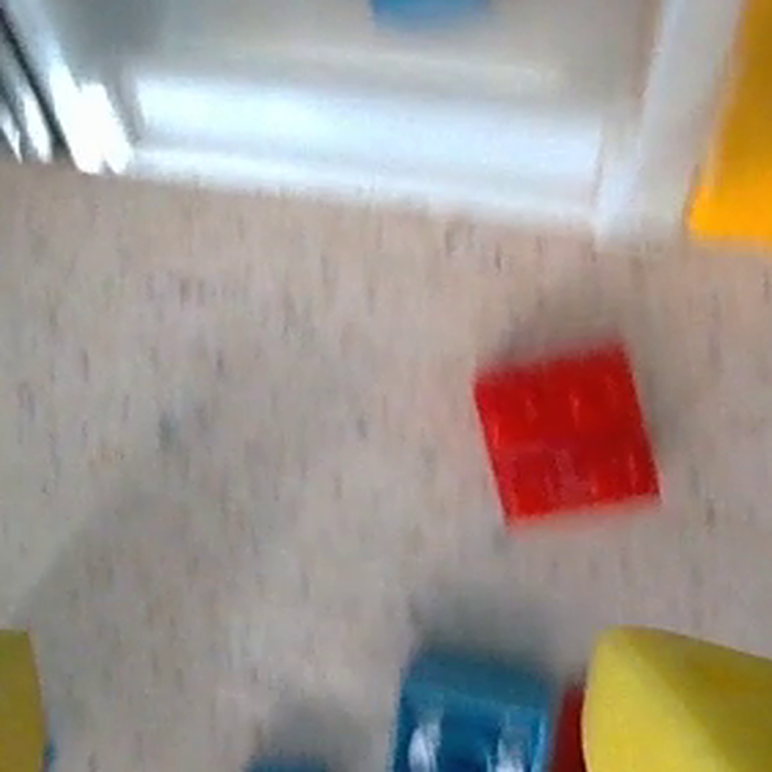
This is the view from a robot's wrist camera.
Query: Is it left or right that the single red brick at 568,433 needs to move in order to be horizontally centred in the image?
[A] right [B] left
Result: B
Query: Is the single red brick at 568,433 too broad to fit between fingers with a 0.02 m opening?
[A] No [B] Yes
Result: B
